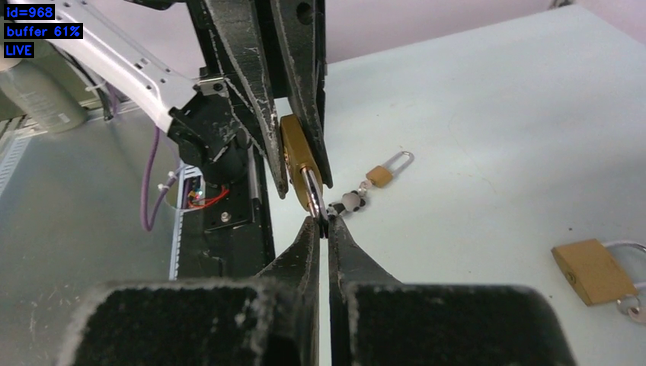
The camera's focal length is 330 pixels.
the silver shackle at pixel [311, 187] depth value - 0.134 metres
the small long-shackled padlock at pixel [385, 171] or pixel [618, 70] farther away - pixel [618, 70]
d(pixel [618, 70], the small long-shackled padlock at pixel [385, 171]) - 0.454 metres
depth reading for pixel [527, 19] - 0.687 metres
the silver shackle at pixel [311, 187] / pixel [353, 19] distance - 0.658 metres
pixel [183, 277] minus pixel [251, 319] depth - 0.394 metres
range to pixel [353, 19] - 0.688 metres
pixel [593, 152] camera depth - 0.460 metres
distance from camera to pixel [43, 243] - 0.501 metres
